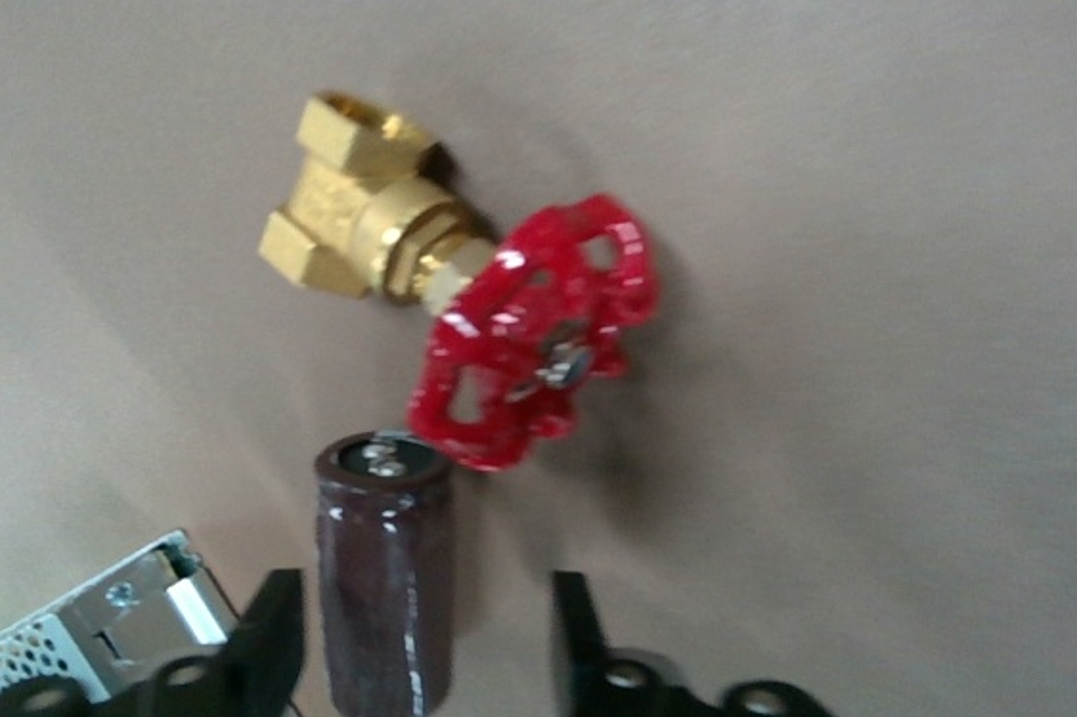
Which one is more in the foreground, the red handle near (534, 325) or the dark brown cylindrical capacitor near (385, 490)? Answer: The red handle is the nearer one.
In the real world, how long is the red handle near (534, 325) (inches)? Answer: Around 1.8 in, longest side.
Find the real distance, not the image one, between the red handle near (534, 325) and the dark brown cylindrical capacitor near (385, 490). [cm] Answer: Roughly 5.6 cm.
